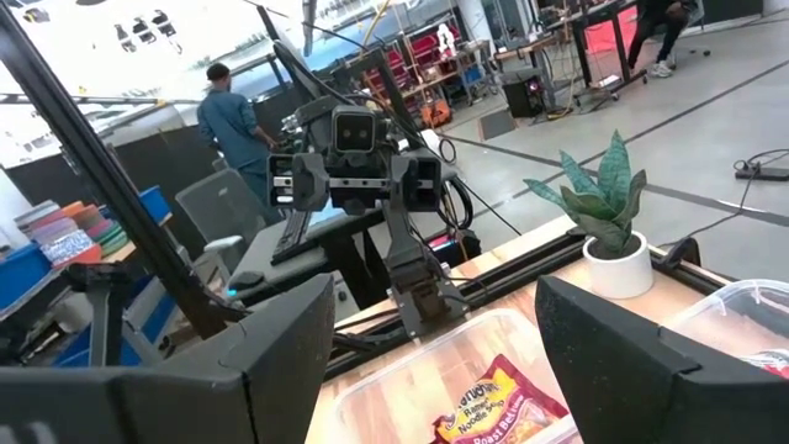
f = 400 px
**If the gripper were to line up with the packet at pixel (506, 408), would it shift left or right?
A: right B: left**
A

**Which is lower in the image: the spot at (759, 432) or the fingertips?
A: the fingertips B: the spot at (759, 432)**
B

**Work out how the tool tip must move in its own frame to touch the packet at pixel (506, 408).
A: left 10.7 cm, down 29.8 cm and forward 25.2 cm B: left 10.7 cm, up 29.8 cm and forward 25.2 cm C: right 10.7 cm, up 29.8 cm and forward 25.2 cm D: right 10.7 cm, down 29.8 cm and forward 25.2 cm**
D

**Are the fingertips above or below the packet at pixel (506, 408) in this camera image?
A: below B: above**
B

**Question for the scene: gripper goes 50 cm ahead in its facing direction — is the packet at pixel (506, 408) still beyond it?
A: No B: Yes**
A

